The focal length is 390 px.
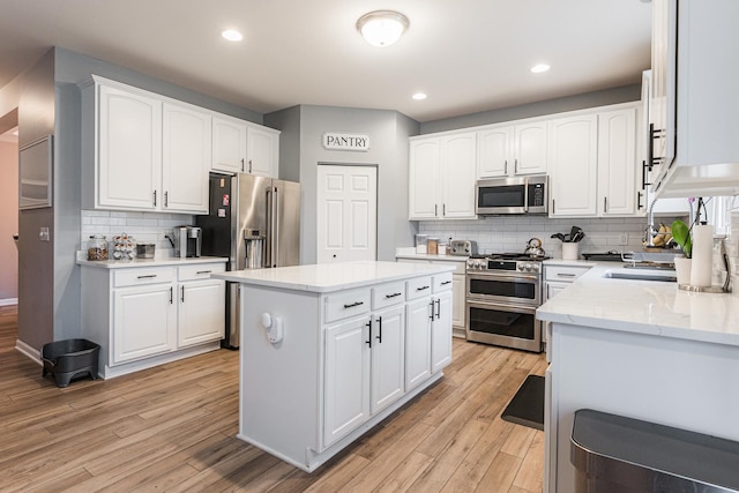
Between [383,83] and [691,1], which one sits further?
[383,83]

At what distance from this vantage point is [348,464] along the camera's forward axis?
1972 millimetres

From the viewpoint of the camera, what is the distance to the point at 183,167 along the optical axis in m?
3.81

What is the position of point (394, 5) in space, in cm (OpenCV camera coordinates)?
(17, -164, 264)

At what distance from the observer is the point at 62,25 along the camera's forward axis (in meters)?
2.92

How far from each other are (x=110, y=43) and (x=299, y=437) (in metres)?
3.40

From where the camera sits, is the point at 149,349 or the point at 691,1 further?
the point at 149,349

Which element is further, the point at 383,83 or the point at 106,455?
the point at 383,83

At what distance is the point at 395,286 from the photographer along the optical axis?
7.98 feet

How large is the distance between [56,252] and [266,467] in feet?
8.78

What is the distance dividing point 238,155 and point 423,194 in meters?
2.28

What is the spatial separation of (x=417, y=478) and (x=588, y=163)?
3494mm

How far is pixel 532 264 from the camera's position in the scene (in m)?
3.94

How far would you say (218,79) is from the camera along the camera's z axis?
394 centimetres

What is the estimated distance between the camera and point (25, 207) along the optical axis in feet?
12.0

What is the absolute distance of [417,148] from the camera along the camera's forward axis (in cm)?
501

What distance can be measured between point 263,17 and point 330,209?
2.33m

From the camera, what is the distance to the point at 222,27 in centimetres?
295

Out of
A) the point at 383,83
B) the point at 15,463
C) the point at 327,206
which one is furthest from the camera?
the point at 327,206

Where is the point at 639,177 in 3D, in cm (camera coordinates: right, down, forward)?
(254, -65, 366)

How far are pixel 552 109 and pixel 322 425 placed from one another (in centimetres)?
414

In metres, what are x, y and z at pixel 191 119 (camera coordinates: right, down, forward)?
(-1.77, -1.26, 3.86)

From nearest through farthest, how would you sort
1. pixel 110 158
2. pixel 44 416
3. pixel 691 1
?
pixel 691 1
pixel 44 416
pixel 110 158
